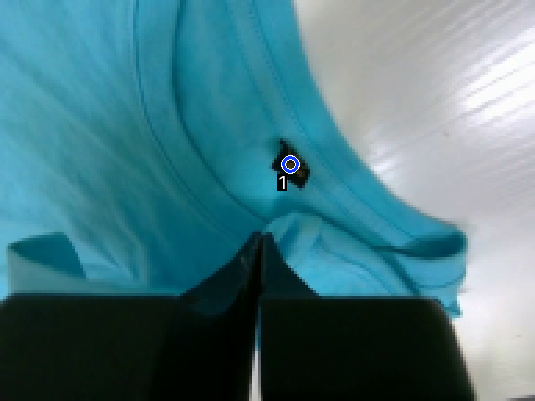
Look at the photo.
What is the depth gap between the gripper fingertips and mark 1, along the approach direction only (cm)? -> It's 1.7 cm.
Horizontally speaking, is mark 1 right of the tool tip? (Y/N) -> Y
